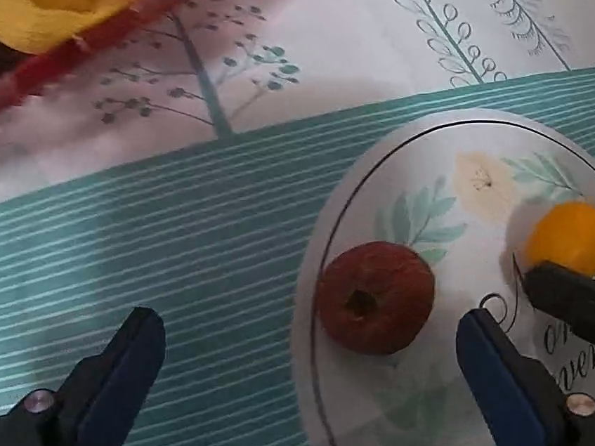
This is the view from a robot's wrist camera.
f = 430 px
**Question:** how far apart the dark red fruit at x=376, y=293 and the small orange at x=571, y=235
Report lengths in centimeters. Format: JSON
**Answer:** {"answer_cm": 7.6}

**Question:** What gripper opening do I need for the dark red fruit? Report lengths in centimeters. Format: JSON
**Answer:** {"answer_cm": 3.3}

